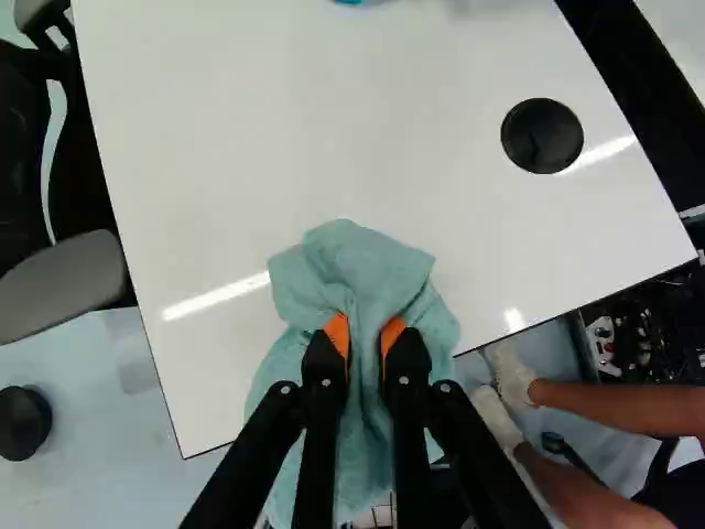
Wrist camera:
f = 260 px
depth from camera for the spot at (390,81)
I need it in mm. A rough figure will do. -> 309 mm
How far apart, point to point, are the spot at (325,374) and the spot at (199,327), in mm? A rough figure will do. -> 241 mm
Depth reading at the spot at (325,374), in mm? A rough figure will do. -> 125 mm
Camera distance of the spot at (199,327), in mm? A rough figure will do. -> 298 mm
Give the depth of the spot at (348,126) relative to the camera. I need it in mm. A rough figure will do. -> 308 mm
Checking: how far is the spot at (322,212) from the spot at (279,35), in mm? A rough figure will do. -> 237 mm
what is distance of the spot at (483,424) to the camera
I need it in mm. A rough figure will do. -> 105 mm
